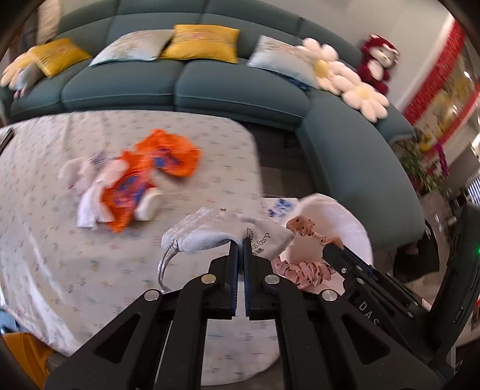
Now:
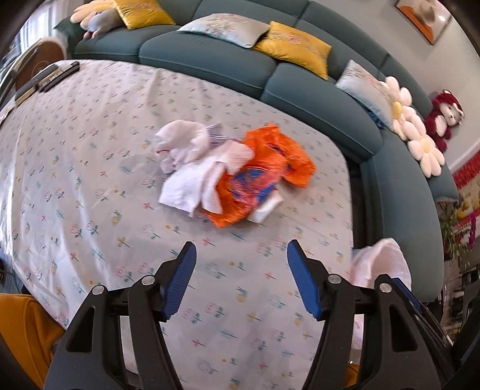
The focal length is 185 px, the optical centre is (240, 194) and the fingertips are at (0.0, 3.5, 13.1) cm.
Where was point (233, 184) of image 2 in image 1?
[116, 195]
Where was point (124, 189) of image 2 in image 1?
[56, 224]
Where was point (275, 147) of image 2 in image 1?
[162, 148]
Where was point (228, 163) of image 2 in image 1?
[106, 180]
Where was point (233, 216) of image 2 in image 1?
[123, 220]
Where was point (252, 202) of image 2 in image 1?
[130, 204]
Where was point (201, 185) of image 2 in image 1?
[91, 204]
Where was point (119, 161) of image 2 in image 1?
[50, 205]
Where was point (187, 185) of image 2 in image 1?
[86, 207]
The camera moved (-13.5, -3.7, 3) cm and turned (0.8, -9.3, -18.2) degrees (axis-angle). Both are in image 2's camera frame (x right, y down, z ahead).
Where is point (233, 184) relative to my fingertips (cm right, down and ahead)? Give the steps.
In image 1: (116, 195)
Lens distortion: too large to triangulate
Estimated depth ≈ 23.9 cm
Right of the camera = (x − centre x) × depth / focal length = (233 − 240) × 23.9 / 185 = -0.9 cm
Down from the camera = (y − centre y) × depth / focal length = (184 − 194) × 23.9 / 185 = -1.3 cm
Offset = (right, down, depth) − fingertips = (-0.9, -1.3, 23.9) − (0.0, 3.5, 13.1) = (-0.9, -4.8, 10.8) cm
Between the fingers? no
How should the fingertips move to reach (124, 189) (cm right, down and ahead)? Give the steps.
In image 1: (56, 224)
Lens distortion: too large to triangulate
Estimated depth ≈ 23.3 cm
Right of the camera ≈ -17.1 cm
Down from the camera ≈ -0.8 cm
Offset = (right, down, depth) − fingertips = (-17.1, -0.8, 23.3) − (0.0, 3.5, 13.1) = (-17.1, -4.3, 10.2) cm
Between the fingers? no
